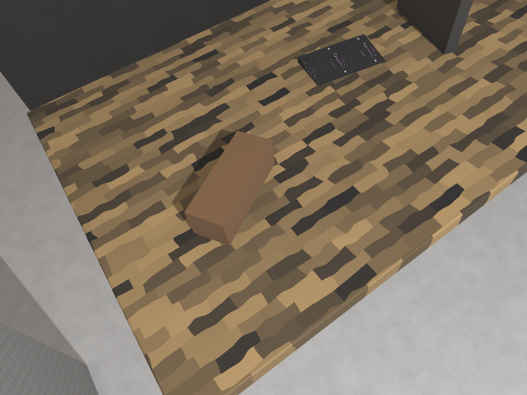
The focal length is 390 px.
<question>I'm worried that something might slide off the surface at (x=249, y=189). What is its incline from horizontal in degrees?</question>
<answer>89 deg</answer>
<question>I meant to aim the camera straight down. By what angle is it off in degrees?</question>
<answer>36 deg</answer>
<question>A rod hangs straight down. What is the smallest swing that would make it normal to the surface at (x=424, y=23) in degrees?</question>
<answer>90 deg</answer>
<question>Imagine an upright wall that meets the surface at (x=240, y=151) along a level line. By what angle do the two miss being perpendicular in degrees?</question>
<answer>0 deg</answer>
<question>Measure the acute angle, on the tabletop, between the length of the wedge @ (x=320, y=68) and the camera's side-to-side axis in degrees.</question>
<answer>23 deg</answer>
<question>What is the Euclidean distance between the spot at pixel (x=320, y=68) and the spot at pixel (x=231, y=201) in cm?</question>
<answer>30 centimetres</answer>
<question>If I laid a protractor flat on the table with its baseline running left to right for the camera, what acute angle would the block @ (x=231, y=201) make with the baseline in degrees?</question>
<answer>66 deg</answer>
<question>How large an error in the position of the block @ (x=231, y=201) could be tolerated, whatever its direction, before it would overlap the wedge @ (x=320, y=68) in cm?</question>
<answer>16 centimetres</answer>
